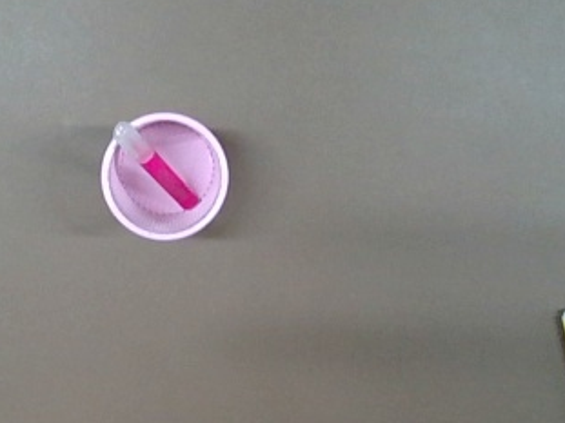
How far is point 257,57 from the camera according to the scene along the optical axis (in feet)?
1.946

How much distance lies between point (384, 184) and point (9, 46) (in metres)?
0.331

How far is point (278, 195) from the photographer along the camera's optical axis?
2.001 feet

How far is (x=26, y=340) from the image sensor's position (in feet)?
1.946

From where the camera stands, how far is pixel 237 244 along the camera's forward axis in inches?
24.01

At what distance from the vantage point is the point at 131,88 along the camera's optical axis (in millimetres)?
582

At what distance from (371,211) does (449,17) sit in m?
0.166

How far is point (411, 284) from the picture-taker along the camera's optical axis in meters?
0.637

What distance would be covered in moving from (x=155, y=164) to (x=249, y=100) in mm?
116

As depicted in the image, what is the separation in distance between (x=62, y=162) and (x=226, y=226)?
0.148 meters

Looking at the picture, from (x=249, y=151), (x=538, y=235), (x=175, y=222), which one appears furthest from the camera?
(x=538, y=235)

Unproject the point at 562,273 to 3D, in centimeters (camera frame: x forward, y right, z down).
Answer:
(65.5, 24.2, 5.6)

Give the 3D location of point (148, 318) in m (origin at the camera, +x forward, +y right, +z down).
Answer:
(0.606, -0.118, 0.094)

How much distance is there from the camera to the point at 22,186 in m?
0.578

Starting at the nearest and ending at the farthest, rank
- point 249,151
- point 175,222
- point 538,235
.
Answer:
1. point 175,222
2. point 249,151
3. point 538,235

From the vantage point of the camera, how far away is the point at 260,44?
1.943ft

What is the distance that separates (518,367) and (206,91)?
37.2 centimetres

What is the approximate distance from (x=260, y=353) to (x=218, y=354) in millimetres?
37

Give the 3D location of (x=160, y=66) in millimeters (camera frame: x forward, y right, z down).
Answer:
(583, -100, -118)

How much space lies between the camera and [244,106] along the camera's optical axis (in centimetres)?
59.7

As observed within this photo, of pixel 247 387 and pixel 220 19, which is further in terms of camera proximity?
pixel 247 387

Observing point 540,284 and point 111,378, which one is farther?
point 540,284
